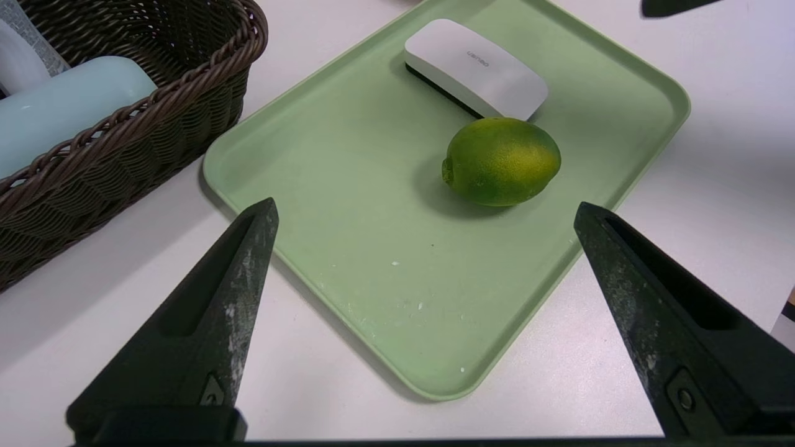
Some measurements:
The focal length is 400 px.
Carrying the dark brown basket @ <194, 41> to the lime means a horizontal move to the right in the frame.
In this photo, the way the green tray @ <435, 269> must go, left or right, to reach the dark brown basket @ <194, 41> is left.
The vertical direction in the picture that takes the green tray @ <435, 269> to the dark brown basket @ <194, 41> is up.
